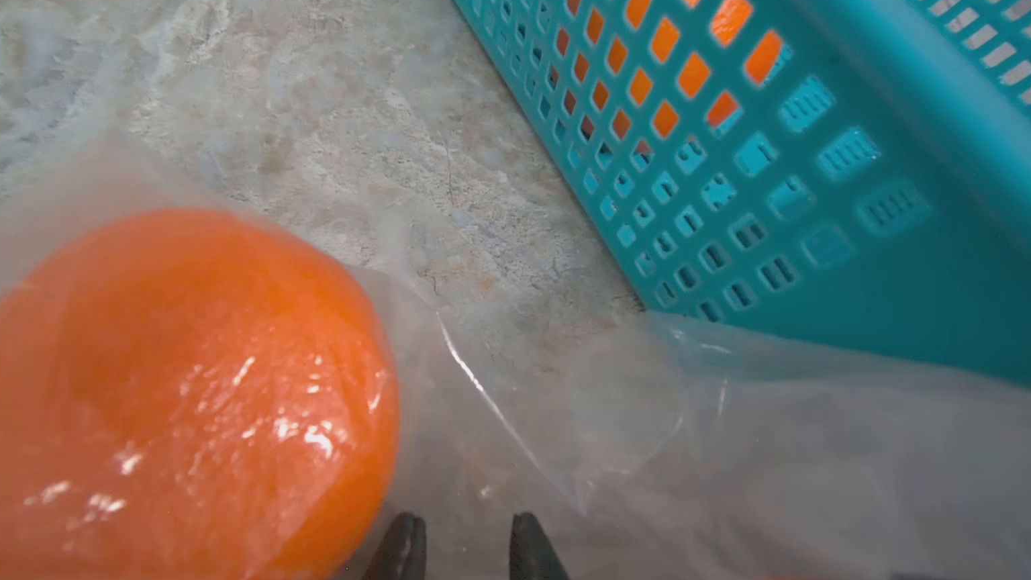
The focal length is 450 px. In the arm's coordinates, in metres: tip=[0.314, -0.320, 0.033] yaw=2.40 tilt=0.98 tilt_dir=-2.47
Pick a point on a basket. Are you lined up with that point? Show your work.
Basket: at (809, 54)
Where the gripper would land, going straight down: (444, 529)
Offset right in the image: about 0.042 m
Offset up in the image: about 0.065 m
Image right, in the arm's axes = (cos(yaw), sin(yaw)) = (cos(2.40), sin(2.40)) = (-0.737, 0.675)
Image up, in the arm's axes = (-sin(yaw), cos(yaw)) = (-0.675, -0.737)
Move = offset right * image right + offset up * image up = 0.042 * (-0.737, 0.675) + 0.065 * (-0.675, -0.737) = (-0.075, -0.020) m
Goal = tip + move = (0.314, -0.320) + (-0.075, -0.020) = (0.239, -0.340) m
Length of the move = sqrt((-0.075)^2 + (-0.020)^2) = 0.078 m
Lined up (within 0.02 m)? 0.078 >= 0.02, so no
